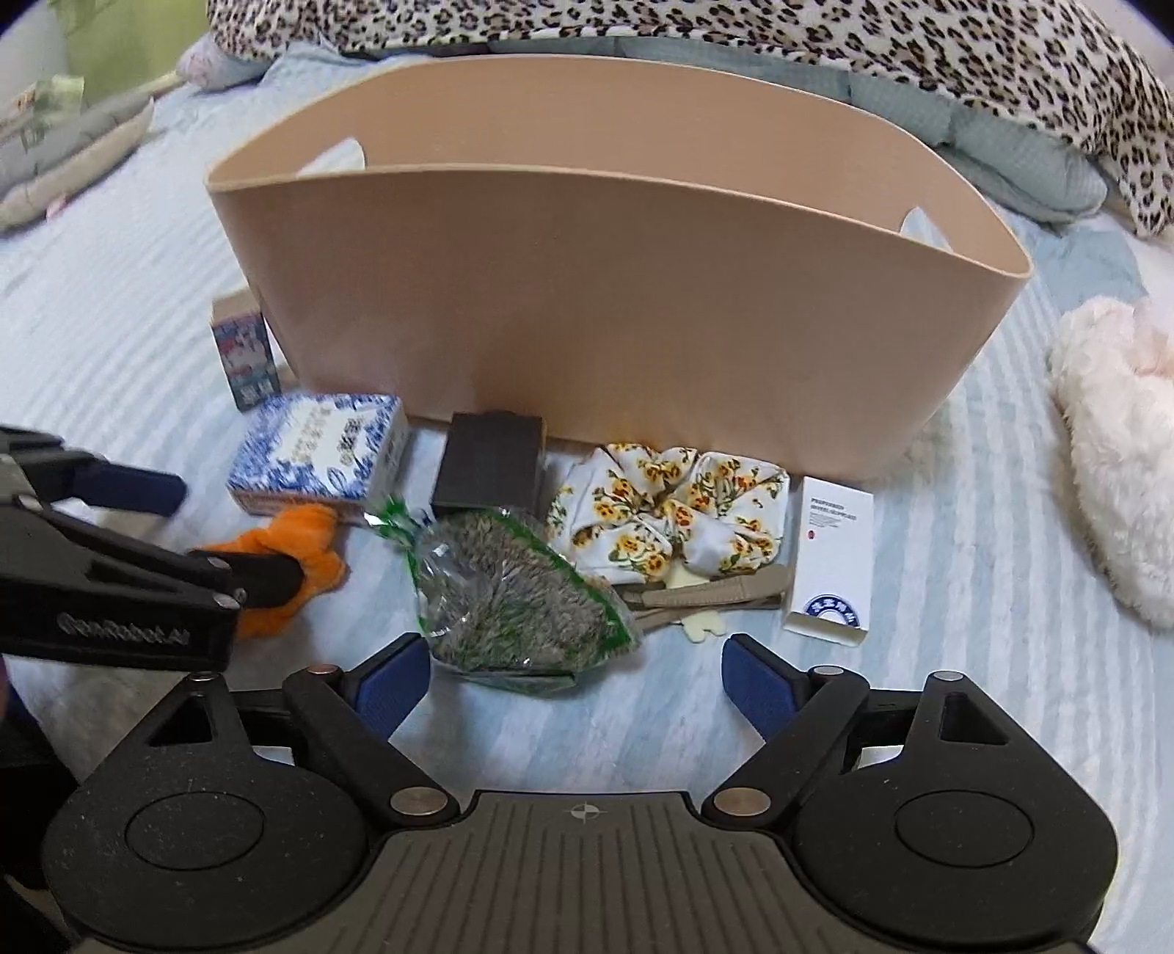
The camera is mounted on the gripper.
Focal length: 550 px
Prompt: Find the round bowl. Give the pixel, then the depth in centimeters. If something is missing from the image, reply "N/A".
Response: N/A

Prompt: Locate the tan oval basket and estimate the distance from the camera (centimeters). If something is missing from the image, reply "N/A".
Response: (608,293), 14 centimetres

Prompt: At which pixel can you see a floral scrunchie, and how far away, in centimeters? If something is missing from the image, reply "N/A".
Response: (668,514), 18 centimetres

